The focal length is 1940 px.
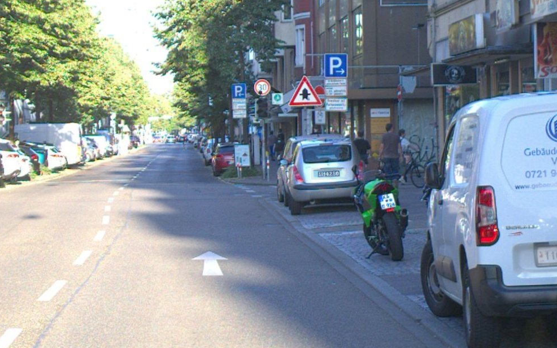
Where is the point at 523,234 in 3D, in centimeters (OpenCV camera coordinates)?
(167, 41, 1329)

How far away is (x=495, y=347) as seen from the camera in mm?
13537

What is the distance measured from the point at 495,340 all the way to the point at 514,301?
41 centimetres

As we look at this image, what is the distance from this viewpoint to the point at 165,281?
70.9ft

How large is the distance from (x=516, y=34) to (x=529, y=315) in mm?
21655

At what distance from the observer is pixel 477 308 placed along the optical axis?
1428cm

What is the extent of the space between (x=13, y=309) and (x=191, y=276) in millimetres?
4812

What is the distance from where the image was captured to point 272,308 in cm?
1812

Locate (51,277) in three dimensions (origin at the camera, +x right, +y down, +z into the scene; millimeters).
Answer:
(-2617, 1184, 22247)

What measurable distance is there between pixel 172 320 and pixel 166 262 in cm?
870

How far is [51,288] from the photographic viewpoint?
803 inches

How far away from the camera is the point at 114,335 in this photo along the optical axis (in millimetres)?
15485

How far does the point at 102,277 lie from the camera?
22.5m

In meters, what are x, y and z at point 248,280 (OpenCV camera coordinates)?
(-0.34, 1.20, 21.96)

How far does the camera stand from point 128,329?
1598 cm

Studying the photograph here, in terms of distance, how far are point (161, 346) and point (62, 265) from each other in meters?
10.0

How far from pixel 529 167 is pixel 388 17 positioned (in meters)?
56.8

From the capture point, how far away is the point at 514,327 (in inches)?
528
